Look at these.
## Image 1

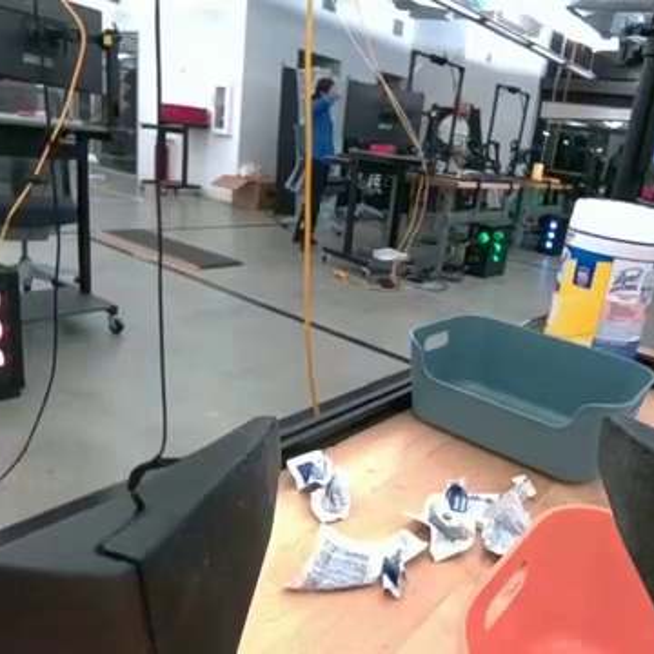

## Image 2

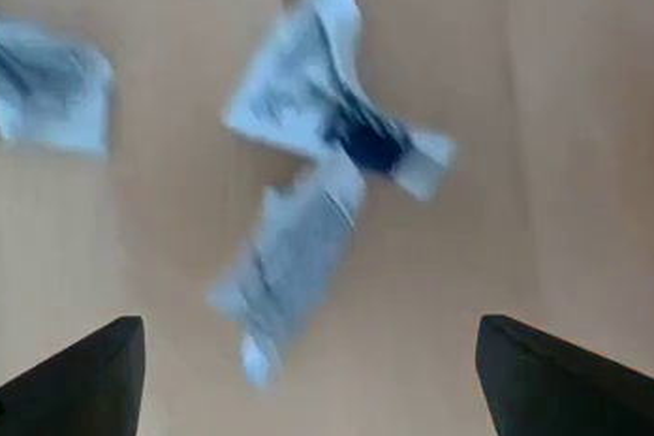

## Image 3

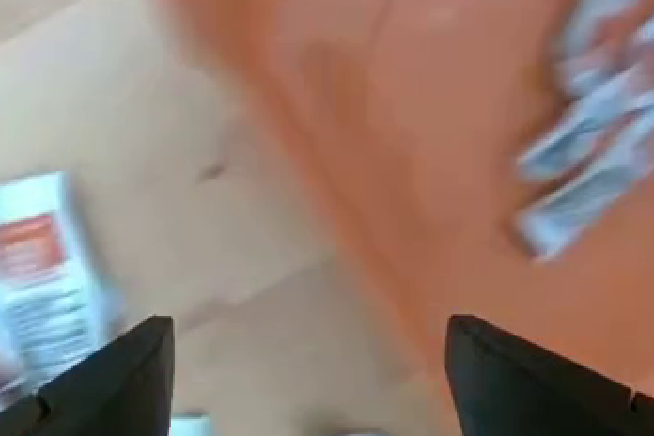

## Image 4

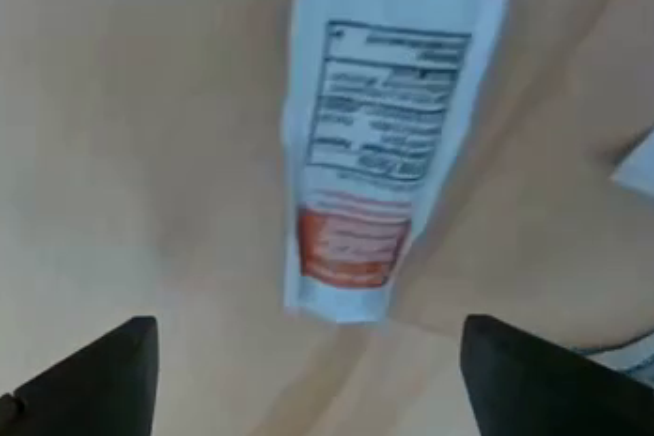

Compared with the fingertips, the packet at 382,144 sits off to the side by 0.010 m to the right.
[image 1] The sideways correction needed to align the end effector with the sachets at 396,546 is 0.002 m to the left.
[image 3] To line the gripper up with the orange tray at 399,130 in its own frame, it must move 0.023 m up.
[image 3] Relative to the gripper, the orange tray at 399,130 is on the right.
